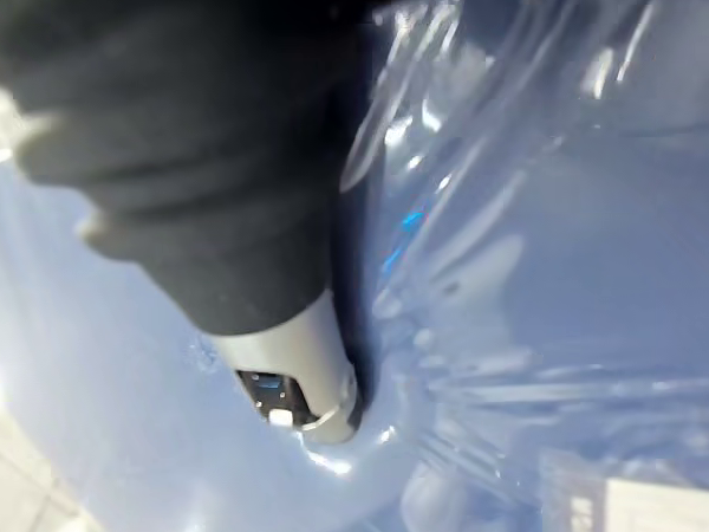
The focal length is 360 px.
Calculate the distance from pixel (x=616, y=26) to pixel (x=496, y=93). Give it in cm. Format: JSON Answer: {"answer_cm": 1.8}
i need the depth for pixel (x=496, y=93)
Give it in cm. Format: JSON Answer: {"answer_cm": 6.7}
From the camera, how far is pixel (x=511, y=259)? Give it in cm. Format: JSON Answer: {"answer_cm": 7.9}
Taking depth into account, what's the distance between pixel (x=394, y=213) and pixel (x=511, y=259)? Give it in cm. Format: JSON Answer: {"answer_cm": 2.7}
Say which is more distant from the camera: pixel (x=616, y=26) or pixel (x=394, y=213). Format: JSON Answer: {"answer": "pixel (x=394, y=213)"}
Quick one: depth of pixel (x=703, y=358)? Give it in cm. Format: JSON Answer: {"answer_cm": 6.6}
